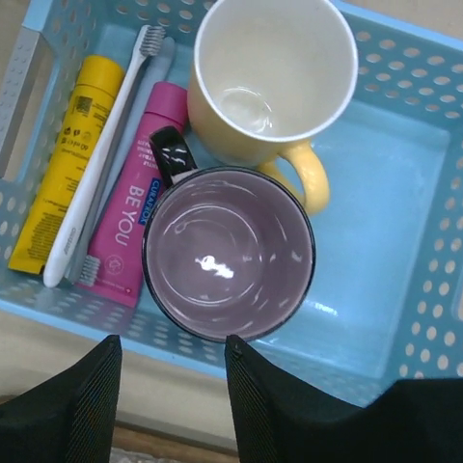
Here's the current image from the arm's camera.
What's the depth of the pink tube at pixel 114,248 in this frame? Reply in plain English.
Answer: The pink tube at pixel 114,248 sits about 11.1 in away.
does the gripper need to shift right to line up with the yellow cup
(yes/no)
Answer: Yes.
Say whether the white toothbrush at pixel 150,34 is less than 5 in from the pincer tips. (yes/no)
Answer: No.
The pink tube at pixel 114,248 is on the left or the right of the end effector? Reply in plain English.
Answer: It's left for the pink tube at pixel 114,248.
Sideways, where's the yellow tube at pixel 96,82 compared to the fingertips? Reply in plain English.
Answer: 1.9 in left to line up with the yellow tube at pixel 96,82.
